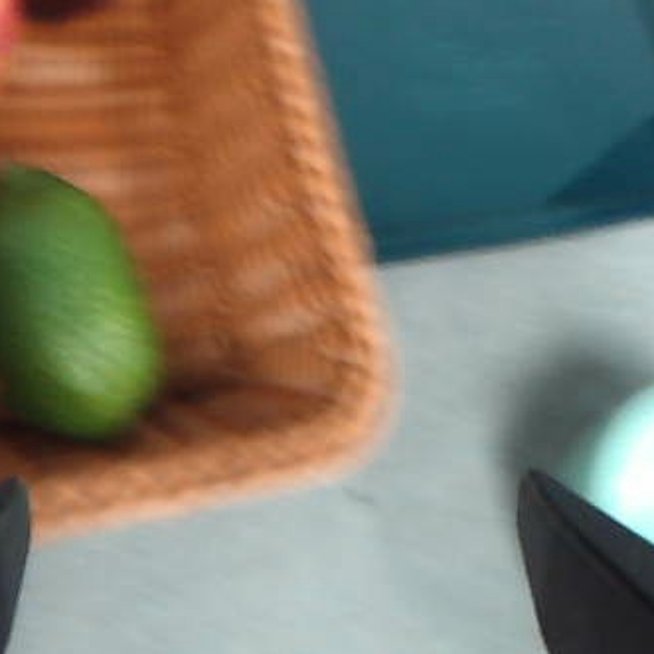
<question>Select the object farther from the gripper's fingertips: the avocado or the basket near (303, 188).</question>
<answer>the basket</answer>
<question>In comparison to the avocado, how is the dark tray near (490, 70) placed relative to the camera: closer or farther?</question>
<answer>farther</answer>
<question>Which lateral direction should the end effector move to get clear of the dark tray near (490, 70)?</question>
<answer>left</answer>
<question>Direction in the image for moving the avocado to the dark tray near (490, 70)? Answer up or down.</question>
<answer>up</answer>
